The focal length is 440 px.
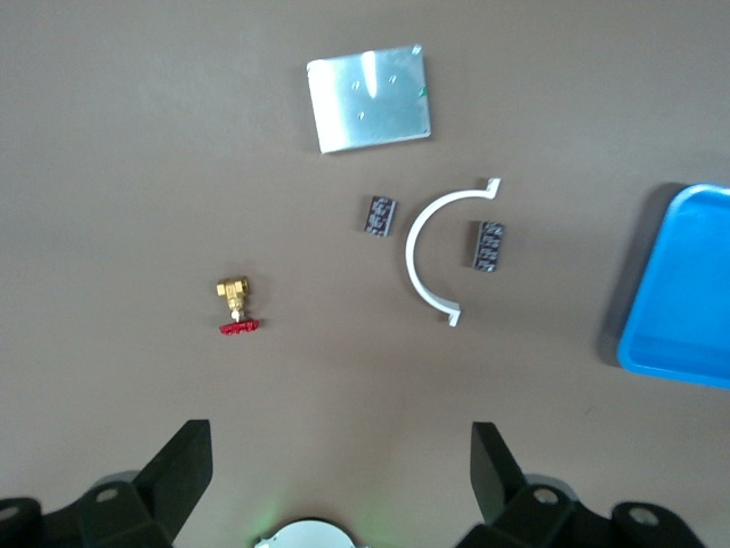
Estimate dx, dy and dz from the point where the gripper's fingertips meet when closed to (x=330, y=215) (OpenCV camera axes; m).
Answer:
(-0.040, -0.146, 0.418)

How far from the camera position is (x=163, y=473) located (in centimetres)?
11.8

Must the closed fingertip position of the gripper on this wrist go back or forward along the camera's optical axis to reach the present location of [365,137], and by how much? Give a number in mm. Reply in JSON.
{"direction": "forward", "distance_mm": 354}

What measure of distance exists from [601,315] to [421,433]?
31.2 cm

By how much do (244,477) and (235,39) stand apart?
2.032 feet

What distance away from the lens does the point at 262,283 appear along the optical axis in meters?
0.606

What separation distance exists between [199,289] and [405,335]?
0.293m

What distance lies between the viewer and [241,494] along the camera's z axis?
0.695 metres

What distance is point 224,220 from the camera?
1.912 feet

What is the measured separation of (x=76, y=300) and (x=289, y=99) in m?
0.402

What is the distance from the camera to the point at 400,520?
711 mm

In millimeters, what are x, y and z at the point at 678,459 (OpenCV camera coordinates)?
(483, 282, 684)

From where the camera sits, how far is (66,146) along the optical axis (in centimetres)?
55.6

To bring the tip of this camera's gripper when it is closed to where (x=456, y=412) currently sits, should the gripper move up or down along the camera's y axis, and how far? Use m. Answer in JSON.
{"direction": "down", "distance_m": 0.137}

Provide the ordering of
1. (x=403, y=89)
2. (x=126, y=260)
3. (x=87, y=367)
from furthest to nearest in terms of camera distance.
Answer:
(x=87, y=367), (x=126, y=260), (x=403, y=89)

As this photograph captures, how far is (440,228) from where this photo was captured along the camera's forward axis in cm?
58.7

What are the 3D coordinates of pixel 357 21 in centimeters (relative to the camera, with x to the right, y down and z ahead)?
(-1.3, -30.6, 52.1)

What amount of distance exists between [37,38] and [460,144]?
52.4 cm

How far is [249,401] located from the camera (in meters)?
0.652

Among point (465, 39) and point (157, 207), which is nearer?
point (465, 39)

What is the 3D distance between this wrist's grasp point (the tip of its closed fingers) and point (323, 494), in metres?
0.604

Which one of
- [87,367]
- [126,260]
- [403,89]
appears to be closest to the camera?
[403,89]

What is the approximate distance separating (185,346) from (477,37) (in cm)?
56.0

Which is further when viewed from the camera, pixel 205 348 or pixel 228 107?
pixel 205 348

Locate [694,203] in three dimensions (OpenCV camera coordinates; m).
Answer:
(0.427, -0.099, 0.574)

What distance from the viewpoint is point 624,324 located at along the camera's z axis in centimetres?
62.5
